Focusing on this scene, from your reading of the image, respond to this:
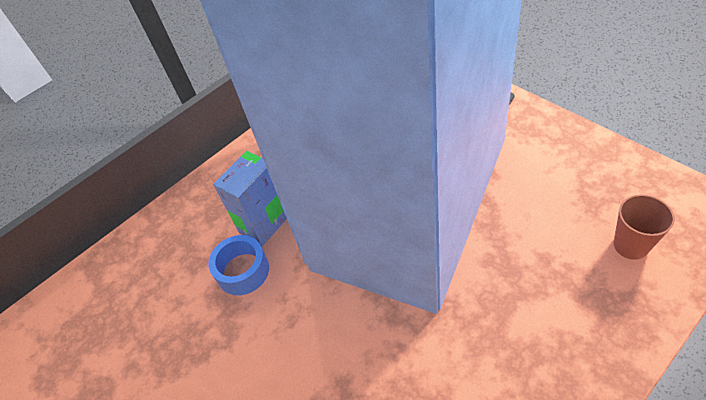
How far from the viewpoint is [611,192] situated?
1.033m

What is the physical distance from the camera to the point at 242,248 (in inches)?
41.09

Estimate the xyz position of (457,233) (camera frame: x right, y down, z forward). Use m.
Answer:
(0.171, 0.055, 0.894)

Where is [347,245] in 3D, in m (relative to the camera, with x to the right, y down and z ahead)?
(-0.009, 0.072, 0.872)

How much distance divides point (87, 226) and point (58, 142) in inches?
63.40

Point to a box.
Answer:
(251, 197)

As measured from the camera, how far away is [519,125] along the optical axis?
1.166 metres

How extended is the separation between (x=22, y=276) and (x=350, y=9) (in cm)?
93.2

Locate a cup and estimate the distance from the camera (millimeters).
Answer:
[642,220], 944 millimeters

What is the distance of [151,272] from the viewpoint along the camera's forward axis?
106.4 cm

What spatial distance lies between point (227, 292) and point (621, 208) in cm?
70.0

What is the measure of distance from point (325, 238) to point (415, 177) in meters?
0.272

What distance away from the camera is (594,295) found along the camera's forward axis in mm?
914

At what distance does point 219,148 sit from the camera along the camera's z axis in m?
1.281

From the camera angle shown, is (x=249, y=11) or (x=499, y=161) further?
(x=499, y=161)

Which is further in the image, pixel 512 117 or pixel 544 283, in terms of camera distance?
pixel 512 117

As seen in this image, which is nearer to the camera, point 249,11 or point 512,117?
point 249,11

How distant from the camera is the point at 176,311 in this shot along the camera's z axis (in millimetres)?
1003

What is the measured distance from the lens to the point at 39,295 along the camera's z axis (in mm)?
1066
